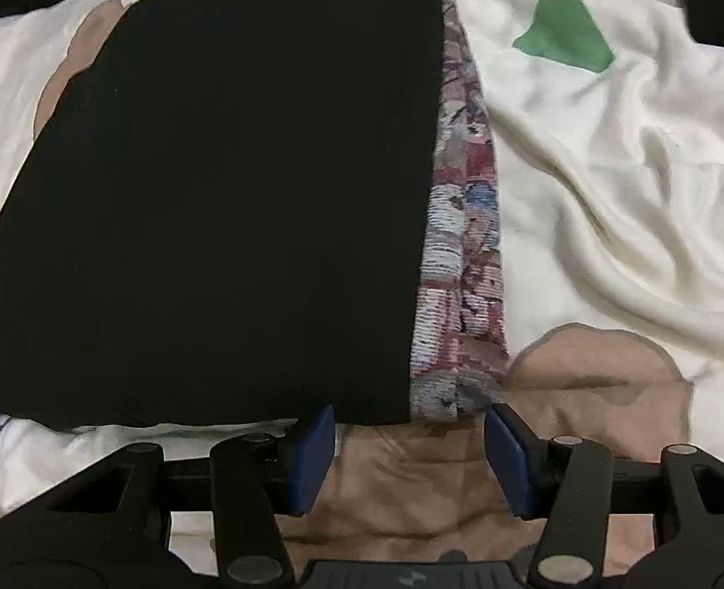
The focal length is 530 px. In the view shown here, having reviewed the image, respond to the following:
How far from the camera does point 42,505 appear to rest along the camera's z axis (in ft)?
0.216

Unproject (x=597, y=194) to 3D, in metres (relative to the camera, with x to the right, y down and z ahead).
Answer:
(0.090, -0.039, 0.187)

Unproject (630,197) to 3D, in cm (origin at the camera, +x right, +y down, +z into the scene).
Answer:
(10.2, -3.8, 18.2)

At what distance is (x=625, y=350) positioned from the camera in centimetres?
17.2

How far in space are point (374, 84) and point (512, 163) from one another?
68 mm

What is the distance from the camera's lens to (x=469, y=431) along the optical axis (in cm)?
17.8

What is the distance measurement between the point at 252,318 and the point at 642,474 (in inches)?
6.08

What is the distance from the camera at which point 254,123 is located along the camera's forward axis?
0.233 meters

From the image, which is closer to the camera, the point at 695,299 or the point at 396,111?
the point at 695,299

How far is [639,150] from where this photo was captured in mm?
193

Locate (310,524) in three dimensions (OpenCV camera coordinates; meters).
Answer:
(-0.021, 0.085, 0.184)

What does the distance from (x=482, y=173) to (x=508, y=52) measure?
94 millimetres

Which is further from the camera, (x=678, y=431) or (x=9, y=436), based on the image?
(x=9, y=436)

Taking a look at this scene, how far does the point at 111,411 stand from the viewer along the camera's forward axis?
21.9cm

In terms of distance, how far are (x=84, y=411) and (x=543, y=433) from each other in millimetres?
205

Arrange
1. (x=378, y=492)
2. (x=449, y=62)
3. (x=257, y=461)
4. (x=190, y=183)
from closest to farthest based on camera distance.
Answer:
(x=257, y=461)
(x=378, y=492)
(x=449, y=62)
(x=190, y=183)

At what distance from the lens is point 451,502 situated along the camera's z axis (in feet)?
0.562

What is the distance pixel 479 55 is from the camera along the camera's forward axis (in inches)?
9.43

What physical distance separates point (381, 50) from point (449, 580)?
0.722 feet

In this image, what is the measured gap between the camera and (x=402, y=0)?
22.7 cm

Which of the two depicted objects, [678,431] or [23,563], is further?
[678,431]

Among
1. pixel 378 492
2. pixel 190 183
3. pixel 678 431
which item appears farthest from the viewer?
pixel 190 183
